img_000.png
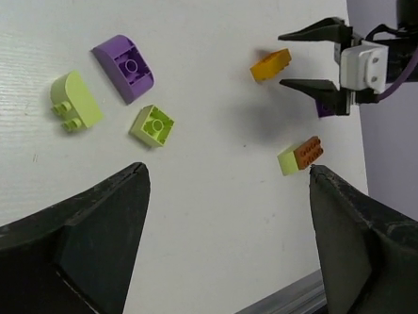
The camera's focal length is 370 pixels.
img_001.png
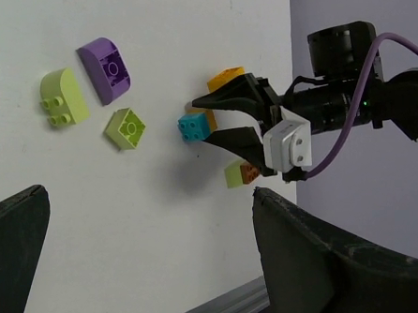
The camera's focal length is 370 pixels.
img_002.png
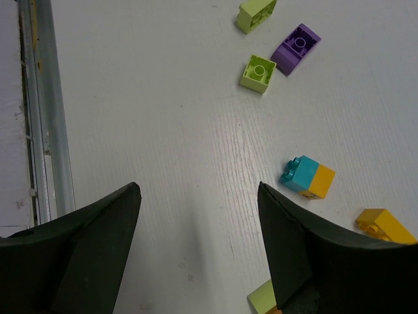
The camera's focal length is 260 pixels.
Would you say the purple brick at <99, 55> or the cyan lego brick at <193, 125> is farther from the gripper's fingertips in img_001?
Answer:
The cyan lego brick
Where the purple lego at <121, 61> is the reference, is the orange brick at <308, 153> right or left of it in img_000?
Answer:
Right
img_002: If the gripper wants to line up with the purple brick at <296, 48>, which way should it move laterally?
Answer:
Right
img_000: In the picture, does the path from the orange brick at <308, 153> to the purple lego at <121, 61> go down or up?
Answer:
Up
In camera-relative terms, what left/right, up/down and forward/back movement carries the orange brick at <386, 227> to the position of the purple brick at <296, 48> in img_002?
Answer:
Left: 3.0 inches, up: 8.0 inches, forward: 1.8 inches
